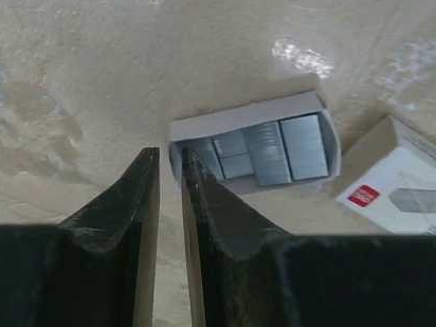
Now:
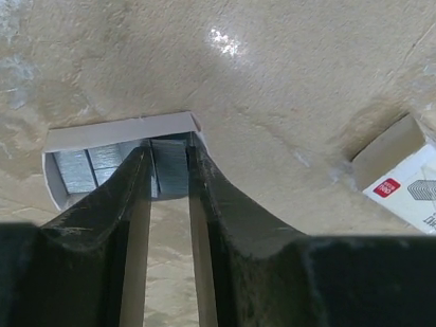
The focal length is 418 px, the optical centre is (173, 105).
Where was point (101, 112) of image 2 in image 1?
[69, 113]
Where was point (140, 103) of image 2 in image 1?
[102, 104]
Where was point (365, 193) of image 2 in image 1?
[339, 200]
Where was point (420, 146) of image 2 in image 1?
[392, 149]
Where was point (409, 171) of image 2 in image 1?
[386, 178]
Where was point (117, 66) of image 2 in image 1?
[76, 68]
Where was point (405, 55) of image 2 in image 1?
[371, 49]
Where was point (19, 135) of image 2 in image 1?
[3, 134]
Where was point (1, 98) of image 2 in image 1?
out of view
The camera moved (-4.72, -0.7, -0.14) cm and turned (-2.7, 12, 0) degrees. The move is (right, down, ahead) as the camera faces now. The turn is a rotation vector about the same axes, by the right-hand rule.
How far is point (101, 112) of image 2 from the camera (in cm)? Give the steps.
In image 1: (69, 113)
Lens distortion: small
Corrected for the turn = (69, 113) rotated by (2.7, -12, 0) degrees = (-31, 93)
Parallax in x = -31 - 101 = -132 px
Pixels from centre = -31 - 173 = -204 px
Depth = (focal length * move right - pixels from centre * move ahead) / parallax = (418 * (-4.72) - (-204) * (-0.14)) / (-132) = (-1972.96 - 28.56) / (-132) = -2001.52 / (-132) = 15.2 cm
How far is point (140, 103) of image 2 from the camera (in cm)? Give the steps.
In image 1: (102, 104)
Lens distortion: small
Corrected for the turn = (102, 104) rotated by (2.7, -12, 0) degrees = (7, 84)
Parallax in x = 7 - 140 = -133 px
Pixels from centre = 7 - 173 = -166 px
Depth = (focal length * move right - pixels from centre * move ahead) / parallax = (418 * (-4.72) - (-166) * (-0.14)) / (-133) = (-1972.96 - 23.24) / (-133) = -1996.2 / (-133) = 15.0 cm
